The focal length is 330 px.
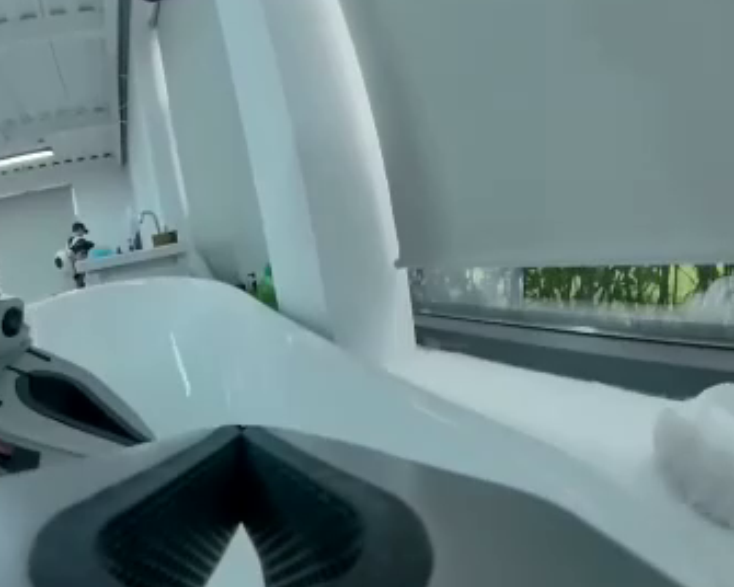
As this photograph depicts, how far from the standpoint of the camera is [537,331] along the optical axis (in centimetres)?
61.5

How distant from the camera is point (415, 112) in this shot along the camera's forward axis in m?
0.545

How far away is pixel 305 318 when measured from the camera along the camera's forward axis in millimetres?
635

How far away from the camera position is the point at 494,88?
1.428 feet

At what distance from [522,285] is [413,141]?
36.0 cm

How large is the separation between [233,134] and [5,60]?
2762 mm

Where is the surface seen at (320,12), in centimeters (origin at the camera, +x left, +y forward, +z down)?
(5.0, 52.9, -54.8)

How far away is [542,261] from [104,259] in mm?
1334

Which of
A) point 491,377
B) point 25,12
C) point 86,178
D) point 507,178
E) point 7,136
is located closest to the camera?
point 507,178

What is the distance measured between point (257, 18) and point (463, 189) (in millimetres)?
483

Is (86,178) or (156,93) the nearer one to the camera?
(156,93)

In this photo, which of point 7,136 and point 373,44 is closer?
point 373,44

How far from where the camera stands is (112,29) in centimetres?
152.8

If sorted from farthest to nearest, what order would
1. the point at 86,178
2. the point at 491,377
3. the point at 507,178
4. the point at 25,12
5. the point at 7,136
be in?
the point at 86,178, the point at 7,136, the point at 25,12, the point at 491,377, the point at 507,178

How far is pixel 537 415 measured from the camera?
1.572 ft

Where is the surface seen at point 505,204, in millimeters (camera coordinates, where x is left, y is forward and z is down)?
(-203, 487, -122)

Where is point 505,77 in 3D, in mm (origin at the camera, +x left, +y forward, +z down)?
(-206, 417, -281)

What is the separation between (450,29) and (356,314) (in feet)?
1.622

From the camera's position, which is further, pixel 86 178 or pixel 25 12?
pixel 86 178

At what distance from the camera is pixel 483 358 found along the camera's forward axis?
25.66 inches

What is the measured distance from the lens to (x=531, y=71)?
1.276ft

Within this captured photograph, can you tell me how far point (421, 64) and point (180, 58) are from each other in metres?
1.603

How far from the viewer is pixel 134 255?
1.065m
